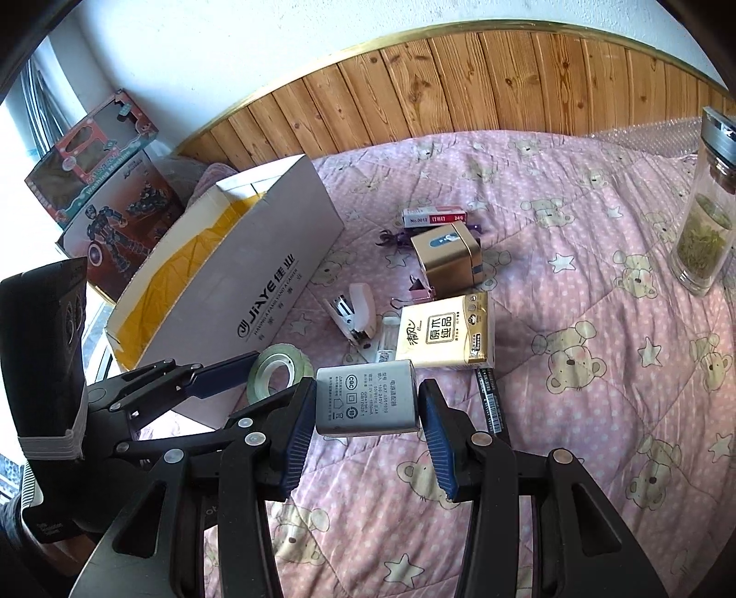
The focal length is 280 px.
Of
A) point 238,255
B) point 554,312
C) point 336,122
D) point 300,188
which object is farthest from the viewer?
point 336,122

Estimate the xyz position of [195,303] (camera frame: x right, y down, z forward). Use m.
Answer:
(-0.147, -0.007, 0.210)

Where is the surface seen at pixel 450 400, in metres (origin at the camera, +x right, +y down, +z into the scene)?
(0.062, 0.067, 0.200)

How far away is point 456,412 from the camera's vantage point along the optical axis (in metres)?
0.093

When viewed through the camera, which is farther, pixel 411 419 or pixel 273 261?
pixel 273 261

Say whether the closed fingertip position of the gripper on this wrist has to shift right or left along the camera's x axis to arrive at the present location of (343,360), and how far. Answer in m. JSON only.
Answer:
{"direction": "left", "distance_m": 0.023}

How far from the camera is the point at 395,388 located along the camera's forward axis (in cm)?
11.1

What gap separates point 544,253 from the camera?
0.790 feet

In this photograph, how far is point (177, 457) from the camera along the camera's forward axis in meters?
0.062

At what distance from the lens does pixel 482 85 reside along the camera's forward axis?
0.349 meters

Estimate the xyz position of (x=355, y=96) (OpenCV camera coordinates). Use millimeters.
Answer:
(-26, -434, 453)

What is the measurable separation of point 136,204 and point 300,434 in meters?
1.004

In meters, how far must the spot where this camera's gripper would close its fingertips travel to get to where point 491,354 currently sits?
0.094

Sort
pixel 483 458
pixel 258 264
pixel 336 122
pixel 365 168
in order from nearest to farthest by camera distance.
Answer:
pixel 483 458 < pixel 258 264 < pixel 365 168 < pixel 336 122

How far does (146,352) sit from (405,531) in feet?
0.779

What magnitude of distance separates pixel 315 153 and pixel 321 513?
27.54 inches

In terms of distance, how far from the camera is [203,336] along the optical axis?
0.222 metres

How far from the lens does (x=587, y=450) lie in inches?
5.23

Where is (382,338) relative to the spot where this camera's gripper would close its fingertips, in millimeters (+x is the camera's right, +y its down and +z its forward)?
(11, -13, 121)

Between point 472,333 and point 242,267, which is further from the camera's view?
point 242,267

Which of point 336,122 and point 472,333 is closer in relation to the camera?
point 472,333

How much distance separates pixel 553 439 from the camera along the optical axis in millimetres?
150

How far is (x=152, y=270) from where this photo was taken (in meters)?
0.336

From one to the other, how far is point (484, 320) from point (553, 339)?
7.3 cm

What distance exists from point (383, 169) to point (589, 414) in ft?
1.523

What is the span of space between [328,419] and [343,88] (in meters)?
0.597

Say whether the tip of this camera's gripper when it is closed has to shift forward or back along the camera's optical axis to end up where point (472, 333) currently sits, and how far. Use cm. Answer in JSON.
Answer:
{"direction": "forward", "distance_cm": 5.3}
